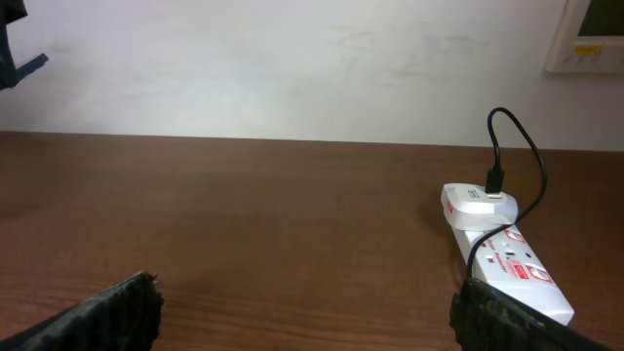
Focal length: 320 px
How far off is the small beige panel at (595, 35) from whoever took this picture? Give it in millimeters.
476 mm
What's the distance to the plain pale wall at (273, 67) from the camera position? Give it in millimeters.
568 mm
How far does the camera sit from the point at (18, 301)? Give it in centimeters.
30 cm
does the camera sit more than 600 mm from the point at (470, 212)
no
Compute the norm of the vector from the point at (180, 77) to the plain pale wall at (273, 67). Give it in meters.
0.18 m
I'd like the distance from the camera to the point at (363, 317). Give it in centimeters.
28 cm
